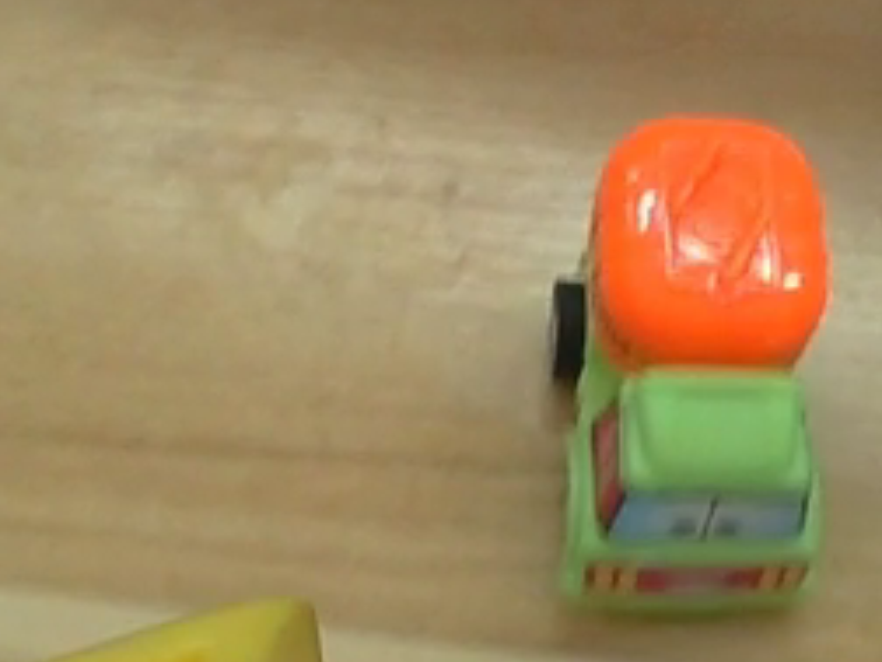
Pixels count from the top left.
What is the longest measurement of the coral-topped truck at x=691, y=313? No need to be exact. Roughly 6 centimeters
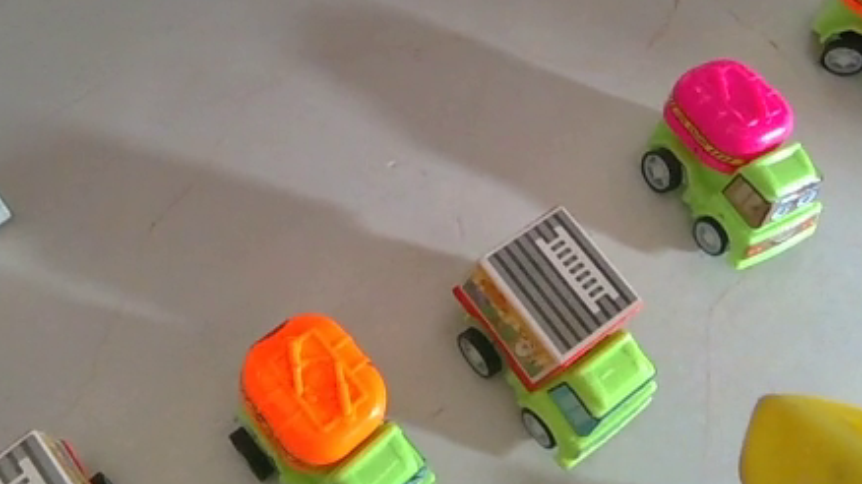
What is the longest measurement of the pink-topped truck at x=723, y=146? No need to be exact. Roughly 5 centimeters
